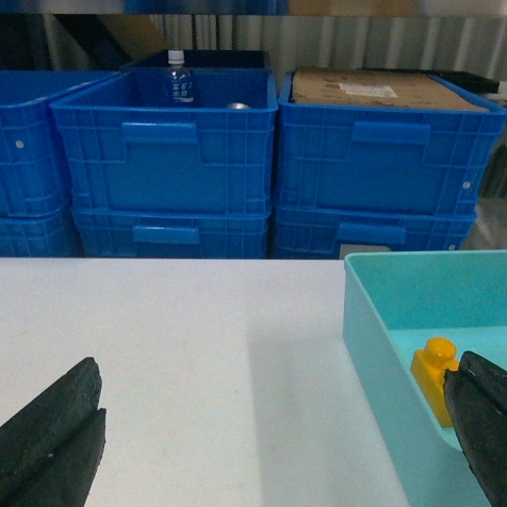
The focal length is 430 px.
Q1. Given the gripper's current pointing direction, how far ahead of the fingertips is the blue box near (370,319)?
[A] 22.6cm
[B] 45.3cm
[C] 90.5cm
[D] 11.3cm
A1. A

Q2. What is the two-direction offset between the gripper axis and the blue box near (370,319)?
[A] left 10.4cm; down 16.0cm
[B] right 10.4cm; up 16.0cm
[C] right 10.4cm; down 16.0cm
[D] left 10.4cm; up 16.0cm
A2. C

